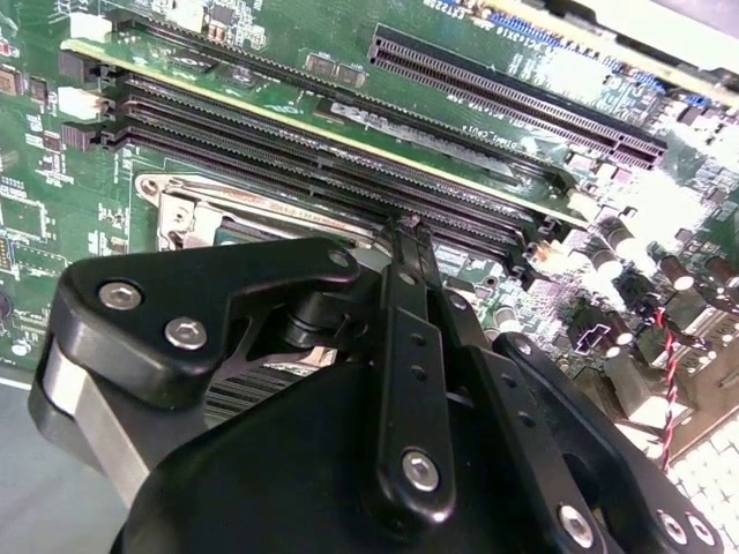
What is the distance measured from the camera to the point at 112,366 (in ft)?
0.229

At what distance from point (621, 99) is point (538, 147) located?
0.026 meters

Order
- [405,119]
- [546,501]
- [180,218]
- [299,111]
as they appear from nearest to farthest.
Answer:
[546,501]
[299,111]
[405,119]
[180,218]

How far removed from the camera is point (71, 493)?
187mm

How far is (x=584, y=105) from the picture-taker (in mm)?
133

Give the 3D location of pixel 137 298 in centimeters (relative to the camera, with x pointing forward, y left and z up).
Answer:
(7.5, 3.8, -0.4)

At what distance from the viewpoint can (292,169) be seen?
14.9cm

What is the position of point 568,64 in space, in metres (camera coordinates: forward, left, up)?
(0.127, -0.056, 0.059)

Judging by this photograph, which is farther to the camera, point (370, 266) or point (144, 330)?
point (370, 266)

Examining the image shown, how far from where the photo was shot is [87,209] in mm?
162

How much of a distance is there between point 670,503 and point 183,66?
0.463 feet

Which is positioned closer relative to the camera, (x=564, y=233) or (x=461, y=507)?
(x=461, y=507)

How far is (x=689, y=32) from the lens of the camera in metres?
0.061

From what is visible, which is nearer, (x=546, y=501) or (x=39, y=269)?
(x=546, y=501)

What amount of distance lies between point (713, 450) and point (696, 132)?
0.108m

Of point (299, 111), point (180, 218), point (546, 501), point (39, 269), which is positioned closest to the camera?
point (546, 501)

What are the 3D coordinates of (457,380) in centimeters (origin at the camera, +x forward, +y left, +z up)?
(9.8, -1.9, -2.3)

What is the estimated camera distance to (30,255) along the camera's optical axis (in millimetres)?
176

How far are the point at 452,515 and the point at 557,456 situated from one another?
2.3 cm

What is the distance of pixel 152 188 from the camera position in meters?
0.158

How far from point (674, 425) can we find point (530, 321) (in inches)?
2.56

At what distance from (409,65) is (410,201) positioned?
4.3 cm

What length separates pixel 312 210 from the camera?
6.21 inches
